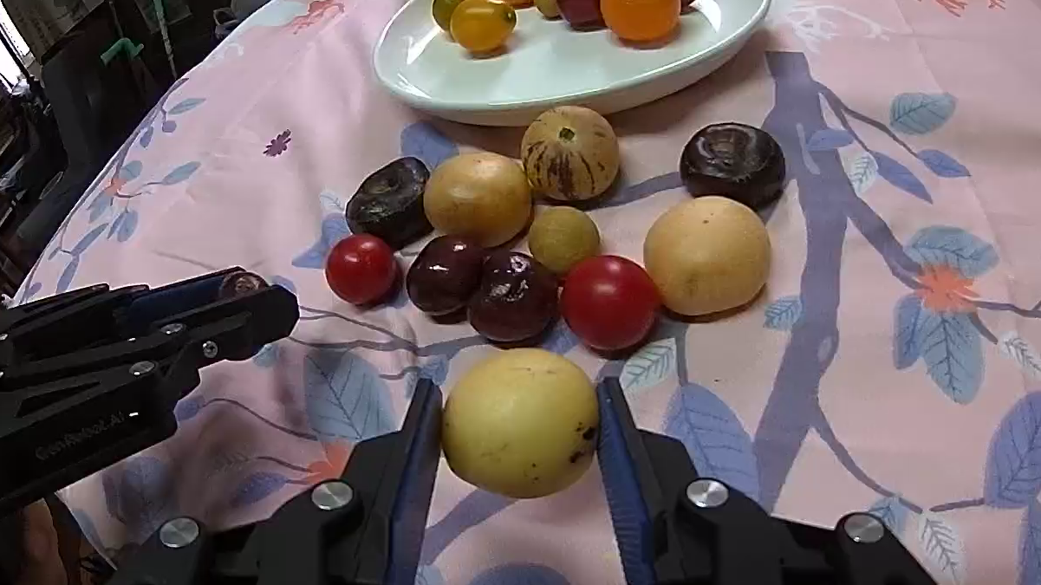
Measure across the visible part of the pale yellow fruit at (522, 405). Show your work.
True span ≈ 3.4 cm
Edges: (508, 497), (531, 348)
Span in pixels = √((531 - 508)² + (497 - 348)²) = 151 px
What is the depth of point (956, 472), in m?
0.112
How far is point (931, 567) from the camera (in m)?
0.097
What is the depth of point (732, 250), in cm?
16.5
